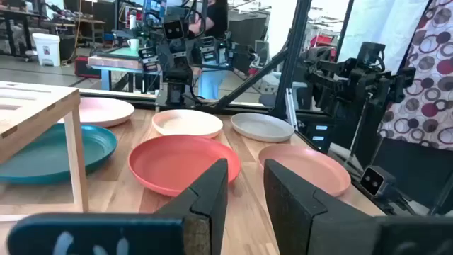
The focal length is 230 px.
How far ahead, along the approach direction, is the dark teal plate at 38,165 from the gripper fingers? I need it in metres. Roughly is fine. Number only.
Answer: 0.24
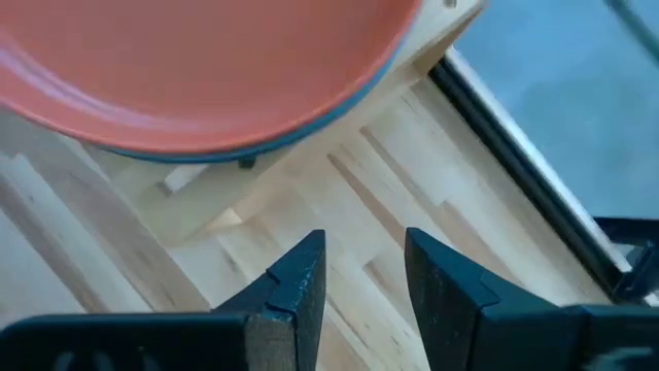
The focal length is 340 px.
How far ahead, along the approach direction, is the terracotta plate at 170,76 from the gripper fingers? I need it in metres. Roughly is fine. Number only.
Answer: 0.05
